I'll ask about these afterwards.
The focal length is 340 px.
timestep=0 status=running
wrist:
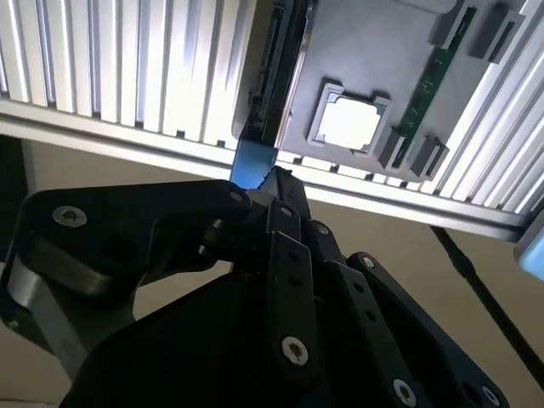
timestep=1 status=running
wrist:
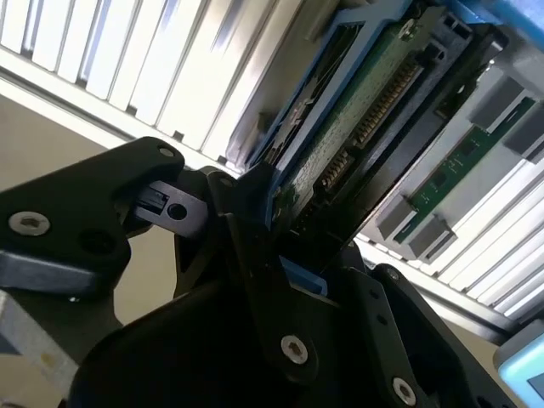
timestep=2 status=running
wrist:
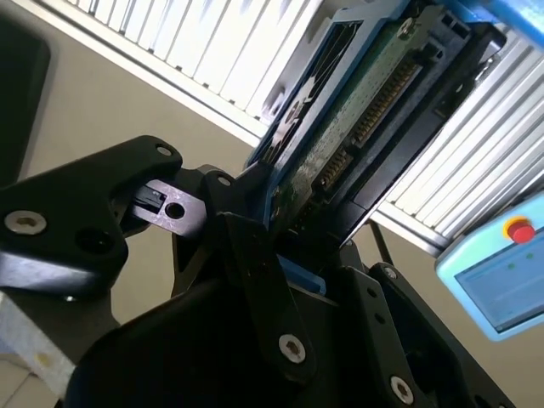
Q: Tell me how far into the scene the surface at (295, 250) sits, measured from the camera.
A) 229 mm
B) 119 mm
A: B) 119 mm
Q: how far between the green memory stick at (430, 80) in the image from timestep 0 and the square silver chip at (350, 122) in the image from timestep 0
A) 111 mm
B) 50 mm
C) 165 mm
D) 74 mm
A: D) 74 mm
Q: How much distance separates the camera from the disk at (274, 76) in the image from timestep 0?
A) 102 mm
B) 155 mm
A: B) 155 mm
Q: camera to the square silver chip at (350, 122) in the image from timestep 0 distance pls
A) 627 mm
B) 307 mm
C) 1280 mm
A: B) 307 mm
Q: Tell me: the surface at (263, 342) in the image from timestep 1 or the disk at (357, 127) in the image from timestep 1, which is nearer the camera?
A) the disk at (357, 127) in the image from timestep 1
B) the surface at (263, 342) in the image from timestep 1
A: B) the surface at (263, 342) in the image from timestep 1
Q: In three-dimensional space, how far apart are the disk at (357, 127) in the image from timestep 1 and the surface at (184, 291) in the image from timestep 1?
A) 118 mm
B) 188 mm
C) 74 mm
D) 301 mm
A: C) 74 mm
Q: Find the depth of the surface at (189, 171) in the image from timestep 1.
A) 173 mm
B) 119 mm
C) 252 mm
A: B) 119 mm
